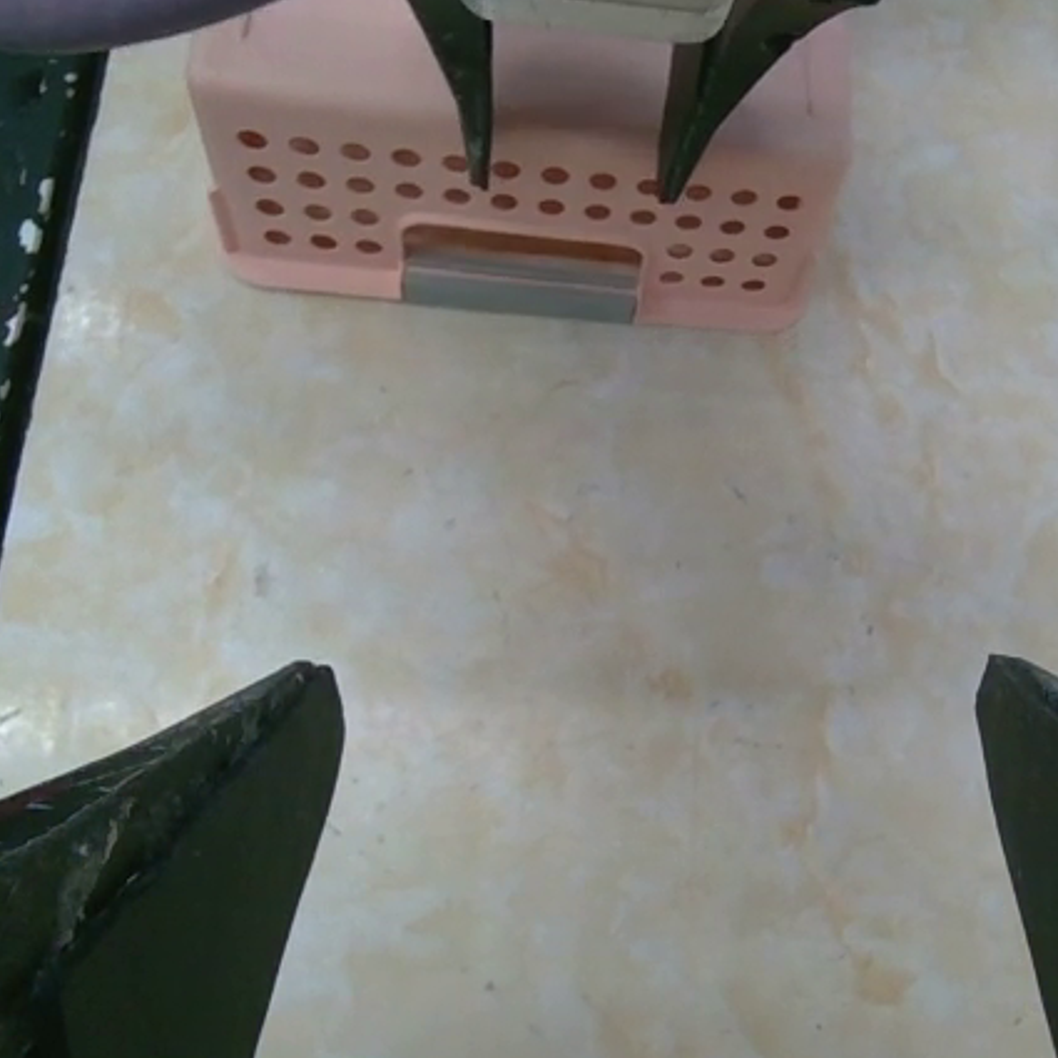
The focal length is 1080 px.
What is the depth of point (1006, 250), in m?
0.42
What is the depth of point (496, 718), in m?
0.34
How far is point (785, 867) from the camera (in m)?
0.34
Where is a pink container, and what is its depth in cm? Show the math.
Location: (352, 207)
Opposite edges: (194, 110), (843, 178)
Size in pixels = √((843 - 194)² + (178 - 110)²) = 653 px
Physical size ≈ 18.3 cm
Distance from the camera = focal length × physical size / size in pixels = 1080 × 18.3 / 653 = 30.3 cm
